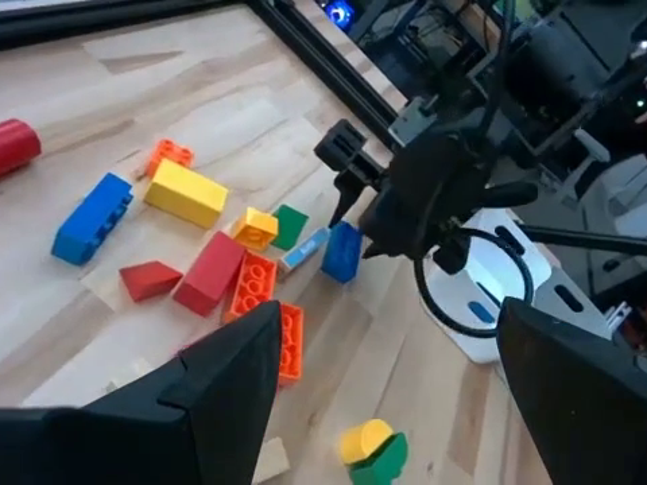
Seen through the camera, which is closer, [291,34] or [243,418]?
[243,418]

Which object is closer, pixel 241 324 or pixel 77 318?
pixel 241 324

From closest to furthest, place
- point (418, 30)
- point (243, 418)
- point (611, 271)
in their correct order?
point (243, 418) → point (418, 30) → point (611, 271)

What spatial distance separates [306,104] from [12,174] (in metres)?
0.38

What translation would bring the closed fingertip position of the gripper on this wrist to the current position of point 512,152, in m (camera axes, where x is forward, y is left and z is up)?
(0.189, -0.116, 0.083)

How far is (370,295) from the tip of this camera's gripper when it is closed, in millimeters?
379

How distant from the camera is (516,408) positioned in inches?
20.93

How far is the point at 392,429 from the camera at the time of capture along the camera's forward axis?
0.41 metres

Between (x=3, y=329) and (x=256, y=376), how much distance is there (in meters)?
0.27

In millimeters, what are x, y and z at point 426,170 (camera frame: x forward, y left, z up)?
(294, -71, 49)

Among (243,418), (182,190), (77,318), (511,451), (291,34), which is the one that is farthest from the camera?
(291,34)

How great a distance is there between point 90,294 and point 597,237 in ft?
2.12

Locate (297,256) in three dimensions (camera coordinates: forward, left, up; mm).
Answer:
(416, 24, -13)

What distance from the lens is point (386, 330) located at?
0.47 metres

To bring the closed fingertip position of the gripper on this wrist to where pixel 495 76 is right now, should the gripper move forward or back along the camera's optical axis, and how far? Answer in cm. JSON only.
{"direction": "forward", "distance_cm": 17.6}

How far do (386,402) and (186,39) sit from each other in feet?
1.53

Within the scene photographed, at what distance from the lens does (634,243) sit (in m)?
0.60

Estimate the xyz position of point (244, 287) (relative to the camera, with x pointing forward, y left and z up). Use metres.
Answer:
(0.368, 0.065, -0.038)

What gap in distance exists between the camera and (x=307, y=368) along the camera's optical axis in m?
0.39

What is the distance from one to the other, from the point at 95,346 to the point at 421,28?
331.9cm

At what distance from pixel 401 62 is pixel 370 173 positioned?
264.0 cm

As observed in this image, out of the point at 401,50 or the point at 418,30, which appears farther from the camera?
the point at 418,30

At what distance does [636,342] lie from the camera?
297.2cm

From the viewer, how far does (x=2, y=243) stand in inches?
11.84

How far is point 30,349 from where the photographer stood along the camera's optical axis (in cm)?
27.8

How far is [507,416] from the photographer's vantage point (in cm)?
51.3

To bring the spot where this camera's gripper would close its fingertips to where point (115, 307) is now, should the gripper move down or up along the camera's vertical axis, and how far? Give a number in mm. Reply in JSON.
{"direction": "down", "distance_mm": 27}
